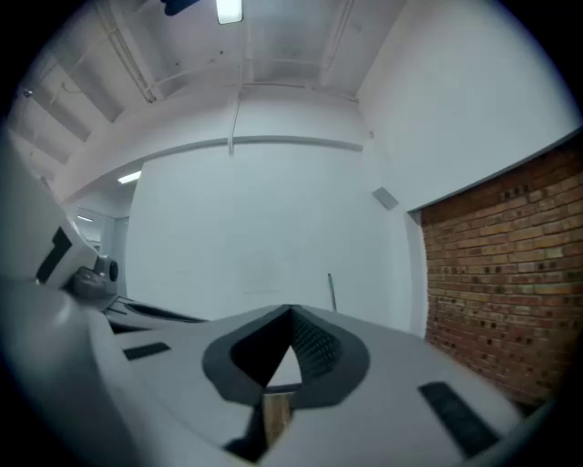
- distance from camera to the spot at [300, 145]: 106.8 cm.
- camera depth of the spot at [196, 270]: 80.9 cm.
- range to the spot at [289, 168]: 101.4 cm.
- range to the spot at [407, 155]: 81.6 cm.
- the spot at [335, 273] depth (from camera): 92.3 cm.
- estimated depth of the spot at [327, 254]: 93.7 cm.
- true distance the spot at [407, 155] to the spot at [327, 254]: 102.9 cm.
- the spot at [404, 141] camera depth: 81.7 cm.
